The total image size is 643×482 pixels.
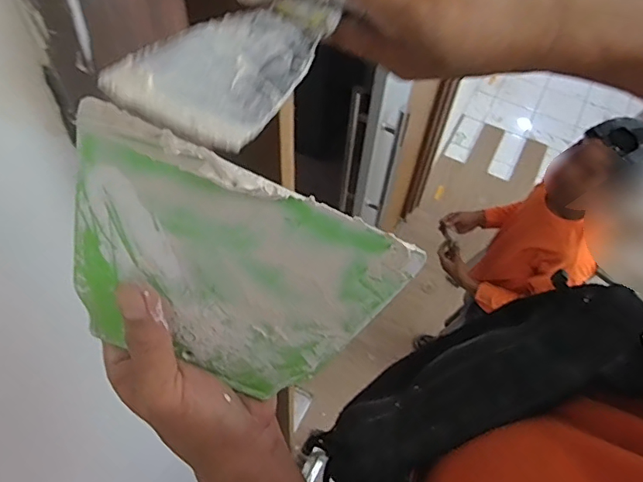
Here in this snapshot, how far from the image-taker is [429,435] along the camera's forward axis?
13.27 inches

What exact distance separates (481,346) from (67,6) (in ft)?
1.091

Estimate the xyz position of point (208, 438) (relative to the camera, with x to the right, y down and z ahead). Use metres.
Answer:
(-0.062, 0.108, 0.279)

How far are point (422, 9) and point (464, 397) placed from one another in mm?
245

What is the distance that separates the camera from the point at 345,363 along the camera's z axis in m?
2.600

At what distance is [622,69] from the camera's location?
282mm

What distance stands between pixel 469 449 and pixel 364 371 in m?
2.332

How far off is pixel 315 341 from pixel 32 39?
0.242 m

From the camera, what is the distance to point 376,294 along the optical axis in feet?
0.878

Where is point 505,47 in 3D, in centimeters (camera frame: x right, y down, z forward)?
(9.5, -10.0, 26.5)

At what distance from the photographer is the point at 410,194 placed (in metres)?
2.940

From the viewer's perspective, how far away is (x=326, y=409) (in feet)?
8.240

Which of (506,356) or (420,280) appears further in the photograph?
(420,280)

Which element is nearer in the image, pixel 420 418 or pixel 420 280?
pixel 420 418

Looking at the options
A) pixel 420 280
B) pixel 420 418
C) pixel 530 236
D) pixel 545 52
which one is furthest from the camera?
pixel 420 280

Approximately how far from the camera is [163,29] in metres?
0.416

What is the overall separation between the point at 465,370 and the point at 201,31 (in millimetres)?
274

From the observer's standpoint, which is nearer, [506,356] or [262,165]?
[506,356]

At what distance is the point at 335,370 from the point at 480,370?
2.293m

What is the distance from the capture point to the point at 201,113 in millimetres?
180

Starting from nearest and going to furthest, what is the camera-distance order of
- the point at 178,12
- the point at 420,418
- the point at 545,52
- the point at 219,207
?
1. the point at 219,207
2. the point at 545,52
3. the point at 420,418
4. the point at 178,12

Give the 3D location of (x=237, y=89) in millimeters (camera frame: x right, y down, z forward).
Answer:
(-31, -56, 191)

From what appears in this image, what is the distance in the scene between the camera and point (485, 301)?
167.2 centimetres
